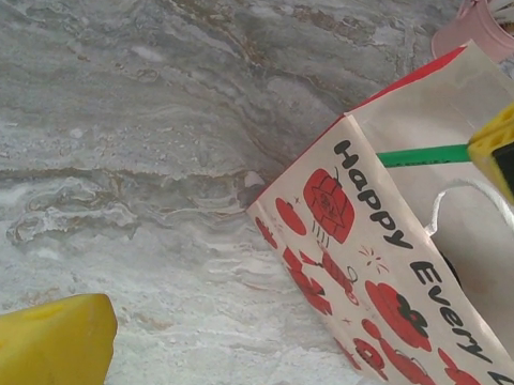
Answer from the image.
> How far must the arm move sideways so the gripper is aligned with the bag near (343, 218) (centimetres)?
right by 1.4 centimetres
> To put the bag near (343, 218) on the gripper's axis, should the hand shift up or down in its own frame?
down
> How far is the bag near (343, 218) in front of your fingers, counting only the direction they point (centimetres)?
15.1 centimetres
